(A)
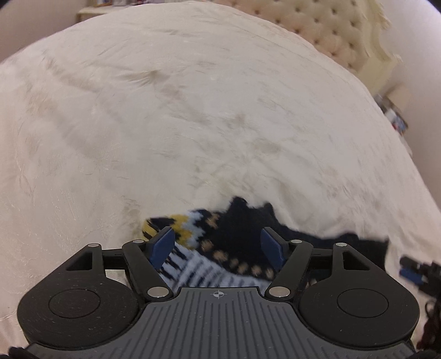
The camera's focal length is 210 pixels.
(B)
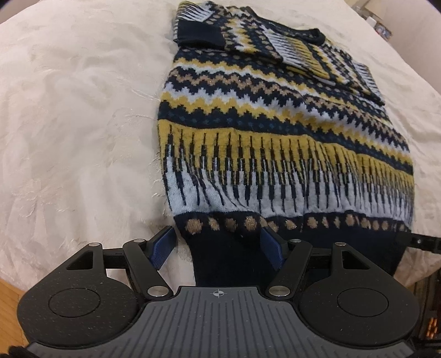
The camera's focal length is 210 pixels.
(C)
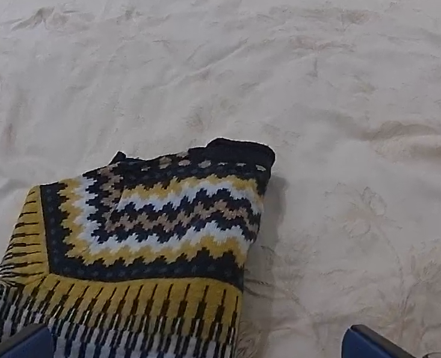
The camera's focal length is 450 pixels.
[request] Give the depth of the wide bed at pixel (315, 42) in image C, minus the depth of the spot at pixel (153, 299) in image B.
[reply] 528 mm
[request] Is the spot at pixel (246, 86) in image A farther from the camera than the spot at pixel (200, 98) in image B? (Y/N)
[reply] Y
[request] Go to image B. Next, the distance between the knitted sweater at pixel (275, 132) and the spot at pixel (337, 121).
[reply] about 96 mm
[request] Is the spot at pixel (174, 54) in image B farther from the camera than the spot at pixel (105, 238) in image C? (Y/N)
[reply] N
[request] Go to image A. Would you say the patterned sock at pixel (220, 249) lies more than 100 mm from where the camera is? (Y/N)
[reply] Y
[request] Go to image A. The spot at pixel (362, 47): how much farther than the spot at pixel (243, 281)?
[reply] about 734 mm
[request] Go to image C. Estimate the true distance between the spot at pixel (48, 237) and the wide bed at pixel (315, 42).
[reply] about 422 mm
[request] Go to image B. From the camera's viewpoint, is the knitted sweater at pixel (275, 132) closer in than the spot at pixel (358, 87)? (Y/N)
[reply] Y
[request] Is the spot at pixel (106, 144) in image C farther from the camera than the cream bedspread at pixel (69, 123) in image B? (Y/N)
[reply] Y
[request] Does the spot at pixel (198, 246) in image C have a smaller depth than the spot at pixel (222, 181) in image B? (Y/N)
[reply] N
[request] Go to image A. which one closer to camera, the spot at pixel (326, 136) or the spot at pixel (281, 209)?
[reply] the spot at pixel (281, 209)
